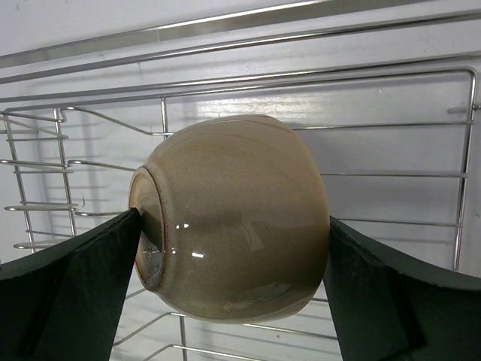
(1) For the dish rack at (x=79, y=142) to end up at the beige bowl at (x=228, y=195), does it shift right or left?
Solution: Right.
(2) When the beige bowl at (x=228, y=195) is the comparison point, does the dish rack at (x=79, y=142) sit farther from the camera or closer to it?
Solution: Farther.
(3) Check this for me: is the beige bowl at (x=228, y=195) narrower than 5cm? Write 1 for yes and 0 for no.
Solution: 0
